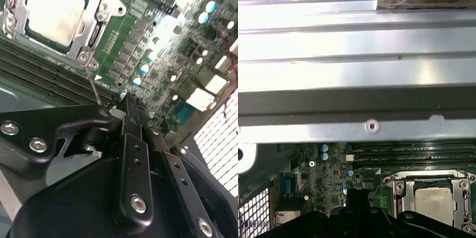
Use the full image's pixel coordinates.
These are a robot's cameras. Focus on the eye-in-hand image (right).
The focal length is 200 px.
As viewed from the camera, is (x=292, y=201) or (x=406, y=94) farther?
(x=292, y=201)

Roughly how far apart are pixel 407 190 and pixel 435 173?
0.122 ft

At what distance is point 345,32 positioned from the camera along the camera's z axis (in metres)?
0.247

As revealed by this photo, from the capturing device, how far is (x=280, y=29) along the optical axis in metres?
0.241

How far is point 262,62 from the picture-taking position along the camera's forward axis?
23.8 cm

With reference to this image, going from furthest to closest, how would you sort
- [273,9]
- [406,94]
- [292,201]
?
1. [273,9]
2. [292,201]
3. [406,94]

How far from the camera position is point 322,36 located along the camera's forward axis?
0.245 meters

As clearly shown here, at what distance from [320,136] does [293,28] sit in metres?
0.221

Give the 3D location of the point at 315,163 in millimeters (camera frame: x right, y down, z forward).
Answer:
(-45, 49, 213)

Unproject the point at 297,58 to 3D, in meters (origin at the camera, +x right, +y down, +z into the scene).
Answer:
(-0.075, -0.076, 0.241)

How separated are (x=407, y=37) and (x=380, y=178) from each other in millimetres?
175

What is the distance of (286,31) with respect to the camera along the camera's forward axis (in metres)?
0.242

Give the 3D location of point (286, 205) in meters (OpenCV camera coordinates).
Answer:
(-0.071, 0.087, 0.191)

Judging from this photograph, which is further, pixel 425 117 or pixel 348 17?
pixel 348 17

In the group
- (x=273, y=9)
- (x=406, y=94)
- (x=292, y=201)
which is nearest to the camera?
(x=406, y=94)

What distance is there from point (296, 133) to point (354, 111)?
0.072ft

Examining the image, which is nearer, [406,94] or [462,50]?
[406,94]

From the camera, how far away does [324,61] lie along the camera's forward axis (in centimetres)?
24.3

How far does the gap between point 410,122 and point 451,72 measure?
0.215 meters

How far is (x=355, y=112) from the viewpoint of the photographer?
0.229 feet

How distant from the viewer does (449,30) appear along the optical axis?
9.99 inches

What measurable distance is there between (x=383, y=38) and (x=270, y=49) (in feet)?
0.467

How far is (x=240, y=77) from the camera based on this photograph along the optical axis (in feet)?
0.770
